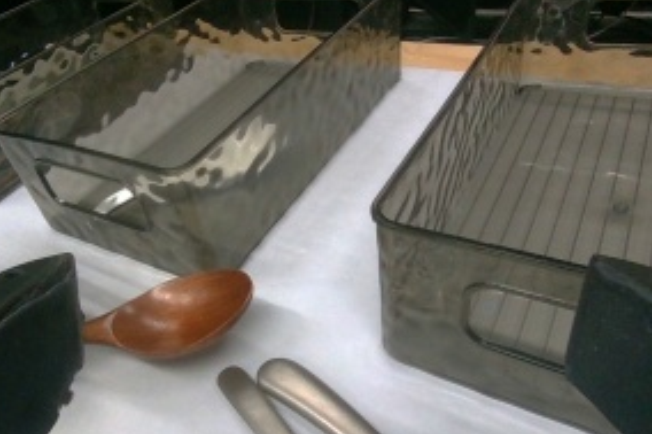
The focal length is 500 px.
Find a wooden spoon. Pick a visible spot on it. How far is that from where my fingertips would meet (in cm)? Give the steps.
Where the fingertips would meet: at (311, 274), depth ≈ 11.2 cm
Wooden spoon: at (177, 320), depth ≈ 21.8 cm
Ahead = object depth - fingertip depth = 21.8 - 11.2 = 10.6 cm
Right of the fingertips ≈ -5.0 cm
Down from the fingertips ≈ 2.6 cm
Distance = √(ahead² + right² + down²) = √(10.6² + (-5.0)² + 2.6²) = 12.0 cm
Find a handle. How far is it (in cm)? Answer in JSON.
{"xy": [288, 382], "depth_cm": 20.8}
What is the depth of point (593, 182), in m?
0.267
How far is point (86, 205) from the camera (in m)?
0.324
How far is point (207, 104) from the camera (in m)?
0.425
